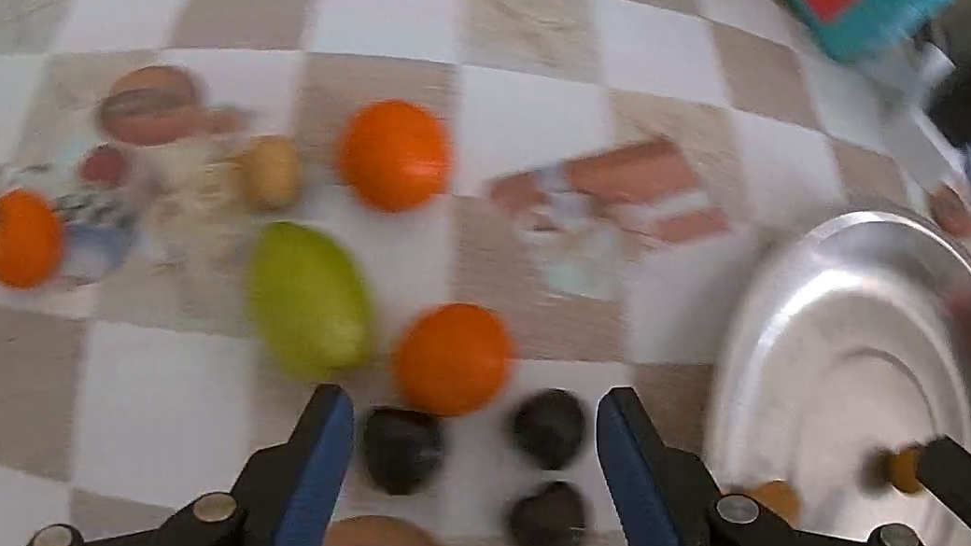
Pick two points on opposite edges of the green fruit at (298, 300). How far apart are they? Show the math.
True size ≈ 3.5 cm
Edges: (253, 320), (360, 274)
Size in the image = sqrt((360 - 253)^2 + (320 - 274)^2) = 116 px
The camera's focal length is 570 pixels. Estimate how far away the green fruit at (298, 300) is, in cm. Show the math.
Depth = focal length * true size / size in the image = 570 * 3.5 / 116 = 17.2 cm
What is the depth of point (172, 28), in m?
0.224
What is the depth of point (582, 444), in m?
0.174
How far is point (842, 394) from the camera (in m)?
0.211
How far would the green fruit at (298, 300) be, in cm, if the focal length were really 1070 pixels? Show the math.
Depth = focal length * true size / size in the image = 1070 * 3.5 / 116 = 32.3 cm
